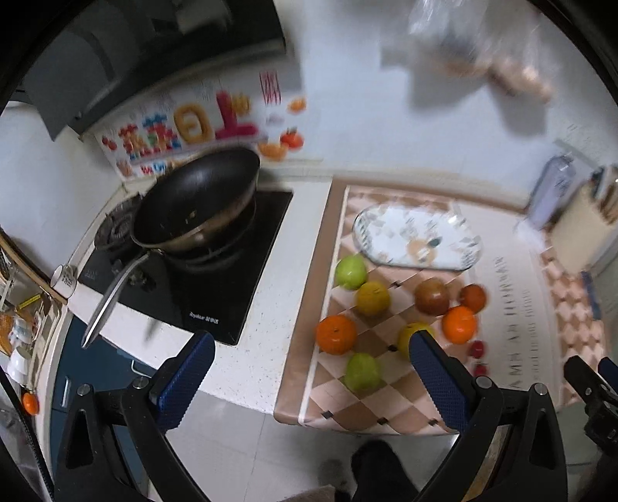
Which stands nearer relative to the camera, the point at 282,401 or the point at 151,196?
the point at 282,401

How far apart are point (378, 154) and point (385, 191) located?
0.319 ft

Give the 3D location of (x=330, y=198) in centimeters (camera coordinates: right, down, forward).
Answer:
(4.8, -15.6, 56.9)

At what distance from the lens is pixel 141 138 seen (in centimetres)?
57.1

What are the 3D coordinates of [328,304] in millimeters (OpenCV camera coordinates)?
(31, 75, 411)

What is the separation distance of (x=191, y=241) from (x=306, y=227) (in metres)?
0.25

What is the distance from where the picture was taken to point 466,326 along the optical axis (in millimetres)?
310

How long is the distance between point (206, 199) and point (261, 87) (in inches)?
11.92

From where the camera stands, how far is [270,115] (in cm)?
49.4

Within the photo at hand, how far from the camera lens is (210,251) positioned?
428 millimetres

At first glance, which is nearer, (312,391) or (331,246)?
(312,391)

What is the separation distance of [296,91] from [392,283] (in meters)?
0.46

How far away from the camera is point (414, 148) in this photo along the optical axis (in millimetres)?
490

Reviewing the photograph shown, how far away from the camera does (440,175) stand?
52.6 centimetres

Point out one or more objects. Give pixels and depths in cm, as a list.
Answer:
- checkered mat (386,390): 31.3 cm
- oval plate (419,241): 45.7 cm

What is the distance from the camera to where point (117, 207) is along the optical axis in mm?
648

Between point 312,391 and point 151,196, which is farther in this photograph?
point 151,196

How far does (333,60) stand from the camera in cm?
35.3
